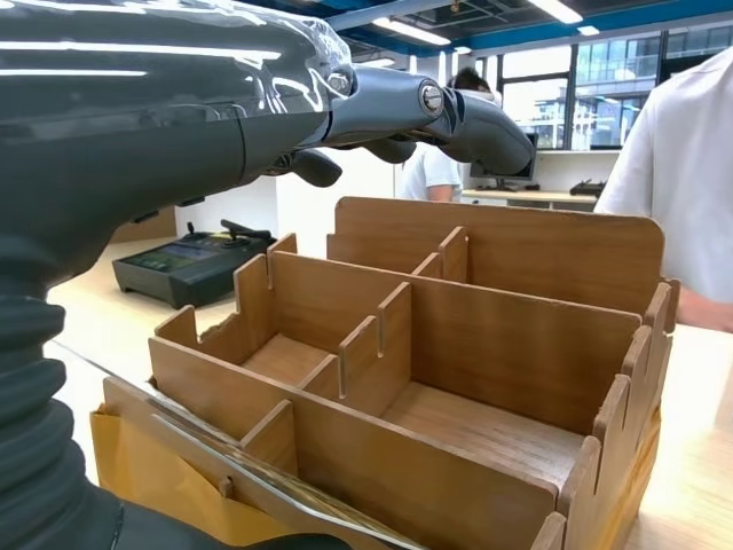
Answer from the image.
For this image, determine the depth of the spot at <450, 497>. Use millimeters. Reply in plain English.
Somewhere near 126mm.
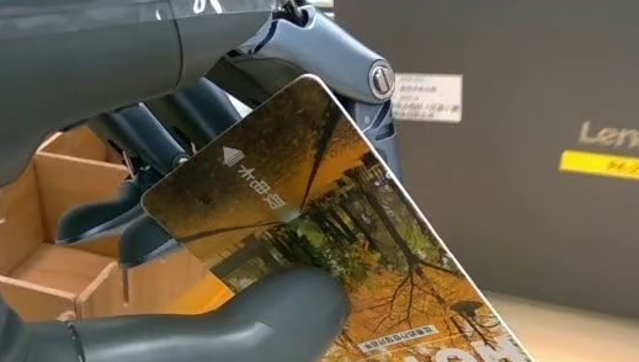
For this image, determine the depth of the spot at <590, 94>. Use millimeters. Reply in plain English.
Somewhere near 246mm.
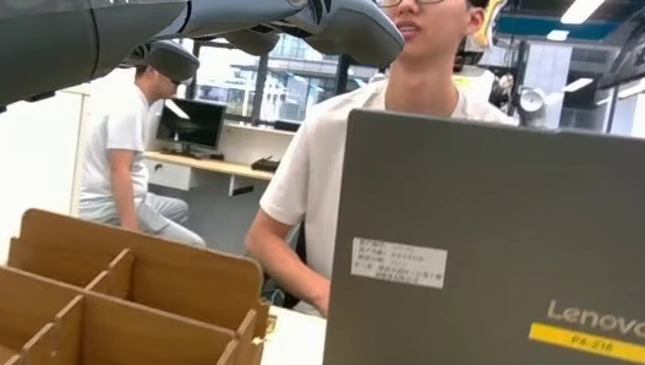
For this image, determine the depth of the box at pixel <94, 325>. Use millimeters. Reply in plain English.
Somewhere near 269mm.
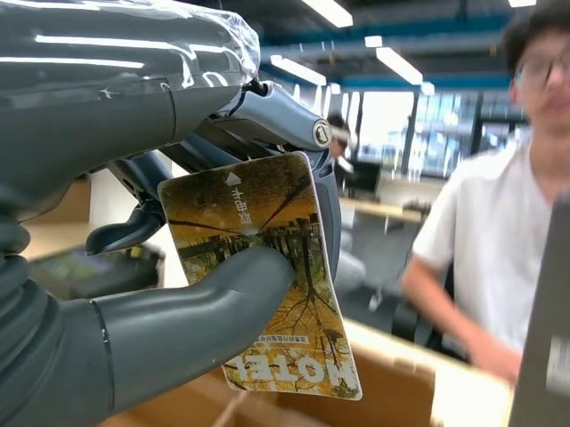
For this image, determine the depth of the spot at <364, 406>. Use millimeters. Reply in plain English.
Somewhere near 202mm.
